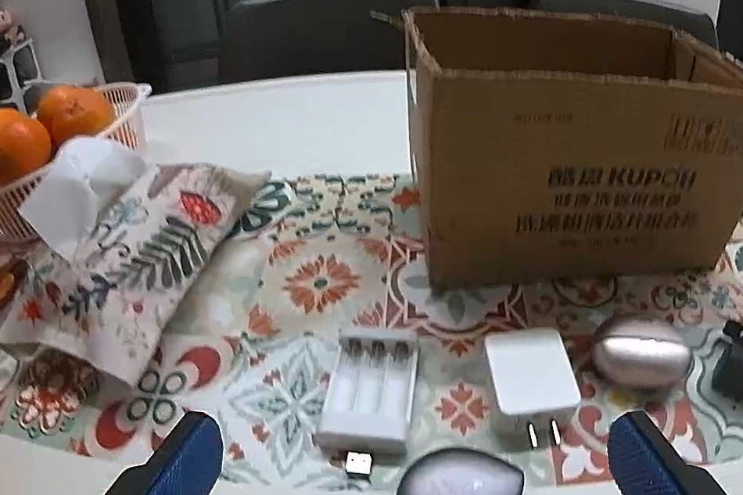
A grasp on the battery charger requires a jaw opening of about 0.047 m.
The vector from the battery charger at (367, 403) to the white plug adapter at (530, 387) has a length of 0.086 m.
The estimated depth of the battery charger from the camera is 0.250 m.
